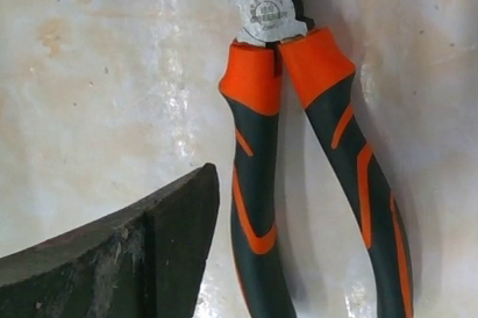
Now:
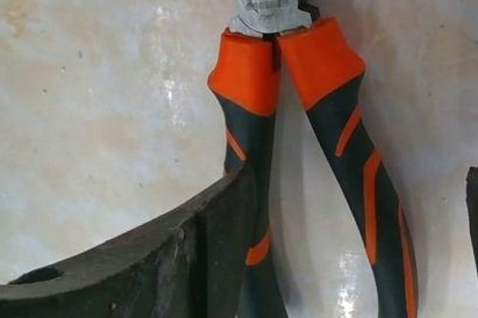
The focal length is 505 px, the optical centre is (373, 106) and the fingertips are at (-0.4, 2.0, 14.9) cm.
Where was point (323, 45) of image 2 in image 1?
[318, 49]
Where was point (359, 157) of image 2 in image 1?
[353, 149]
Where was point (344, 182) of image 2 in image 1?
[341, 174]
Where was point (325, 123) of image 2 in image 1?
[321, 118]
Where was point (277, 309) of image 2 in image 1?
[284, 301]
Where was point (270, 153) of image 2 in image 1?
[274, 154]
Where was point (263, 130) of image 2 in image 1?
[267, 128]
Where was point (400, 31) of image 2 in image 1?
[385, 38]
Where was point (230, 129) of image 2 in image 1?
[239, 128]
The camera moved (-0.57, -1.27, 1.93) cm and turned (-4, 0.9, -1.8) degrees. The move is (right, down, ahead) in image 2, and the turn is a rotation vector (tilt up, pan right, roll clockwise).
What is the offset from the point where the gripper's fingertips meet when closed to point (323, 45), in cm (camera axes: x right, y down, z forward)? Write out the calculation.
Match in image 1: (318, 49)
Lens distortion: small
Corrected for the turn = (318, 49) rotated by (4, -0.9, 1.8) degrees = (312, 11)
Shift in y = 11 − 45 = -34 px
Pixels from centre = 11 − 106 = -95 px
Depth = (focal length × move down − pixels from centre × move ahead) / shift = (505 × (-1.27) − (-95) × 1.93) / (-34) = (-641.35 − (-183.35)) / (-34) = -458 / (-34) = 13.5 cm
Right of the camera = (x − centre x) × depth / focal length = (323 − 373) × 13.5 / 505 = -1.3 cm
Down from the camera = (y − centre y) × depth / focal length = (45 − 106) × 13.5 / 505 = -1.6 cm
Offset = (right, down, depth) − fingertips = (-1.3, -1.6, 13.5) − (-0.4, 2.0, 14.9) = (-0.9, -3.6, -1.4) cm
Between the fingers? no
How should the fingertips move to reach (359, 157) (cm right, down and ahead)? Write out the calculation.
Match in image 1: (353, 149)
Lens distortion: small
Corrected for the turn = (353, 149) rotated by (4, -0.9, 1.8) degrees = (344, 113)
Shift in y = 113 − 157 = -44 px
Pixels from centre = 113 − 106 = 7 px
Depth = (focal length × move down − pixels from centre × move ahead) / shift = (505 × (-1.27) − 7 × 1.93) / (-44) = (-641.35 − 13.51) / (-44) = -654.86 / (-44) = 14.9 cm
Right of the camera = (x − centre x) × depth / focal length = (359 − 373) × 14.9 / 505 = -0.4 cm
Down from the camera = (y − centre y) × depth / focal length = (157 − 106) × 14.9 / 505 = 1.5 cm
Offset = (right, down, depth) − fingertips = (-0.4, 1.5, 14.9) − (-0.4, 2.0, 14.9) = (0.0, -0.5, 0.0) cm
Between the fingers? yes
